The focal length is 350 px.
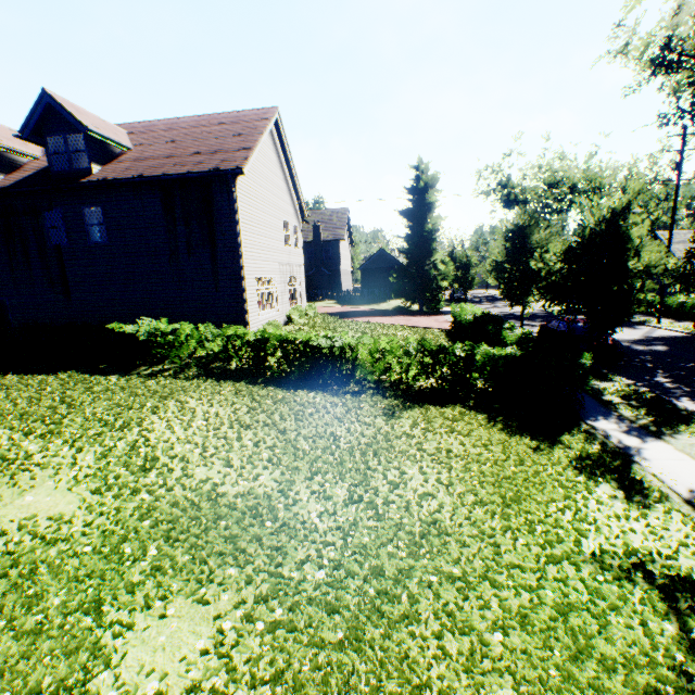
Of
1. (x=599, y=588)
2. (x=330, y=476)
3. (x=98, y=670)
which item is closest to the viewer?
(x=98, y=670)

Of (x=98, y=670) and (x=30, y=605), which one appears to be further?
(x=30, y=605)

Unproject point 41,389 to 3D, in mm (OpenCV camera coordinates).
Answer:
(-8027, 1098, 9125)

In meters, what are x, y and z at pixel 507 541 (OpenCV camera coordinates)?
(2.25, 2.72, 4.87)

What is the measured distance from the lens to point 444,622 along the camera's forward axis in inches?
142

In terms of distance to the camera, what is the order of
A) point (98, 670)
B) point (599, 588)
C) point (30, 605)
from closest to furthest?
point (98, 670)
point (30, 605)
point (599, 588)

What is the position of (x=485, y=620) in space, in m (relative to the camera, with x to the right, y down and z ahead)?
(1.49, 2.94, 3.74)

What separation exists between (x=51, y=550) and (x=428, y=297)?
114 ft

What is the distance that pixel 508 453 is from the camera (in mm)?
7438

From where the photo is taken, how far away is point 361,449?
700cm

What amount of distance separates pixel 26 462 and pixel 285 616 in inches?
215

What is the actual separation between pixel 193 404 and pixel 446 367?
23.6 ft

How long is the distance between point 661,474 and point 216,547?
26.8 ft

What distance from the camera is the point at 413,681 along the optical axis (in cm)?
310

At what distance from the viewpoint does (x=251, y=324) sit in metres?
15.5

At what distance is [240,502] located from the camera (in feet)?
17.0

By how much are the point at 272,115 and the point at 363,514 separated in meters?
19.0

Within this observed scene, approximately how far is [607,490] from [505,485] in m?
1.95

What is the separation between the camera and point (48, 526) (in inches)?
177

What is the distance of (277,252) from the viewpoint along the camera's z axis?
751 inches

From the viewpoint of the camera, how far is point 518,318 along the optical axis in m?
29.6

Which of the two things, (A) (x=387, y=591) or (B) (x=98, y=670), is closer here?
(B) (x=98, y=670)

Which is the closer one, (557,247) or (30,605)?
(30,605)
